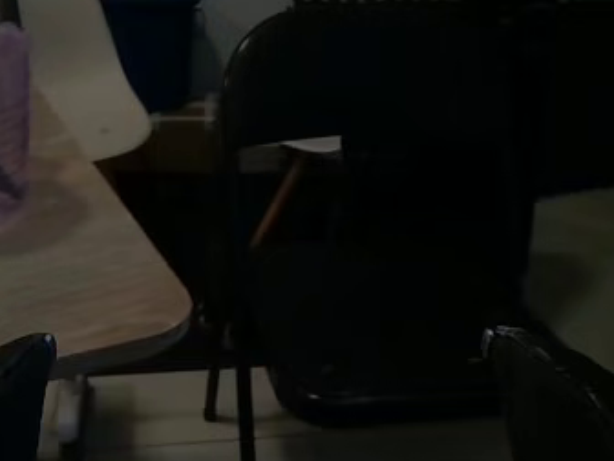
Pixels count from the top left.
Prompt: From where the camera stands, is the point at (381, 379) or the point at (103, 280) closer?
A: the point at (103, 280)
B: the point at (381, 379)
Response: A

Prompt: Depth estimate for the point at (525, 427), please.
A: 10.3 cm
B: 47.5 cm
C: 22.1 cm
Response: A

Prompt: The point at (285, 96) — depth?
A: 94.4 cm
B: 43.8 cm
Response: A

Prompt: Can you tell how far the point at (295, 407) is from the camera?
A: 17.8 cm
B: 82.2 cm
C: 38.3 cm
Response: B

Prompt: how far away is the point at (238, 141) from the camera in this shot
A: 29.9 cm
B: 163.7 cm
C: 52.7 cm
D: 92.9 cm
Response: D

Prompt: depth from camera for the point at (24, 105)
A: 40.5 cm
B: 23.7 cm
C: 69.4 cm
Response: A

